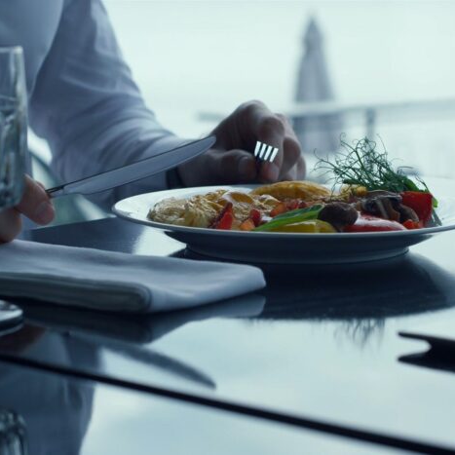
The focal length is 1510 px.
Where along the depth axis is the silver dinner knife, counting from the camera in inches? Looks like 46.0 in.
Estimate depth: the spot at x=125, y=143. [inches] 66.2 in from the camera.
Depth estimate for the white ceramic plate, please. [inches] Somewhere near 40.5 in.
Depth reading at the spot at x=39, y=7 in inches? 65.8 in, roughly.
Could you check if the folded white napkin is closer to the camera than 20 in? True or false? false
